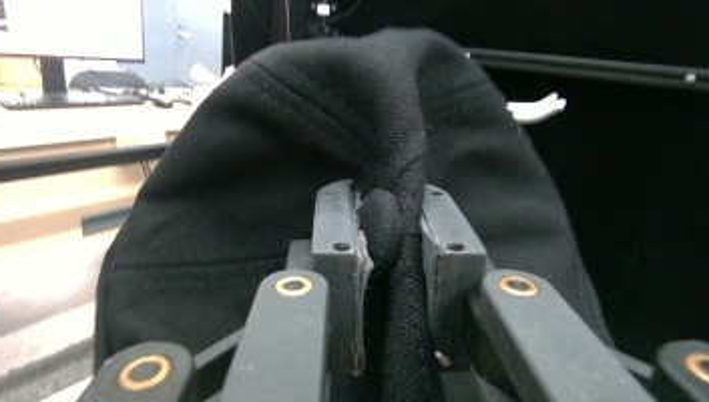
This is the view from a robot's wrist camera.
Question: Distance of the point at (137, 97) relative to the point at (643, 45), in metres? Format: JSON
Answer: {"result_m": 1.583}

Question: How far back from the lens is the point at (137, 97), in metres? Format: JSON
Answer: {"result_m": 1.602}

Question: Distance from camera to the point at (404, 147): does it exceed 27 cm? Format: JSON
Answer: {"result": false}

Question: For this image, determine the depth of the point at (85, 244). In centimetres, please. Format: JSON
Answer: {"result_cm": 139.3}

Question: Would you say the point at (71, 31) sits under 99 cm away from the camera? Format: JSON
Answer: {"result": false}

